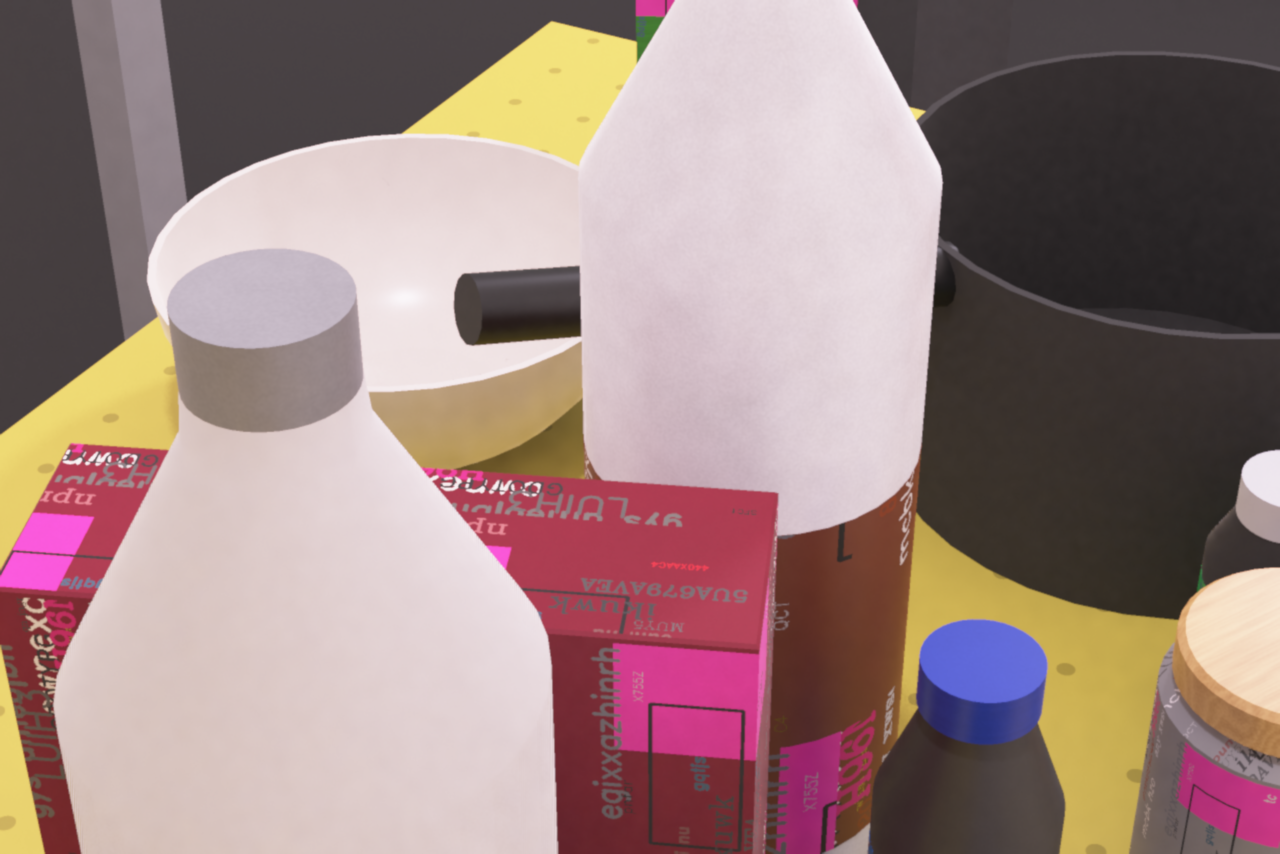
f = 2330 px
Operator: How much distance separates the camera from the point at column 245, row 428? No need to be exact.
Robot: ~37 centimetres
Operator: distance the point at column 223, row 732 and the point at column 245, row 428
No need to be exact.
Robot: ~5 centimetres
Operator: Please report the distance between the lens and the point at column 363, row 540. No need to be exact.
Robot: ~38 centimetres
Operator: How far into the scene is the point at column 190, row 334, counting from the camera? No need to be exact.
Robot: ~36 centimetres
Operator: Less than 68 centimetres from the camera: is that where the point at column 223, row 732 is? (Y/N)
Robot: Y
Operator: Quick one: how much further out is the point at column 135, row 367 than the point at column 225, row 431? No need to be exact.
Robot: ~55 centimetres
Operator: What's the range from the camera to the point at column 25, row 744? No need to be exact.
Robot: ~52 centimetres
